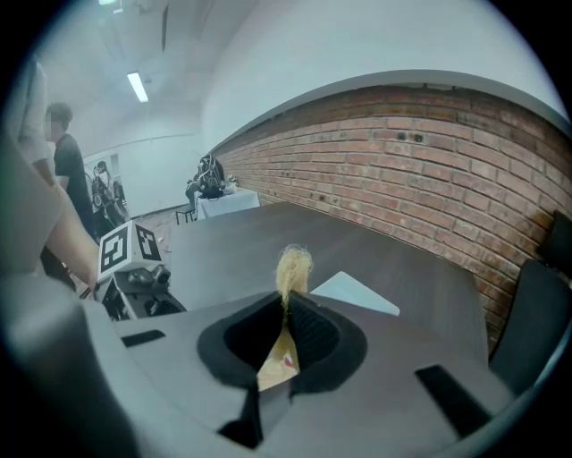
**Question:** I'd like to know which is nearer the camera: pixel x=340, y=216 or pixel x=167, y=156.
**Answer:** pixel x=340, y=216

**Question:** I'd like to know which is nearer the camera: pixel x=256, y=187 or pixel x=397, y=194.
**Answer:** pixel x=397, y=194

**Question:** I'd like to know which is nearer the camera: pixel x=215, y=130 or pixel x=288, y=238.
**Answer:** pixel x=288, y=238

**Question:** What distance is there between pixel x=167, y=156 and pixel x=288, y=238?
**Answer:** ~3.857m

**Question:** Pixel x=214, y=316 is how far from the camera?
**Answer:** ~0.064m

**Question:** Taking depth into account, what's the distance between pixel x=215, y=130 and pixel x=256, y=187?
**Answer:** ~1.457m

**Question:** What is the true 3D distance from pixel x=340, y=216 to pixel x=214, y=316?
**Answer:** ~0.754m

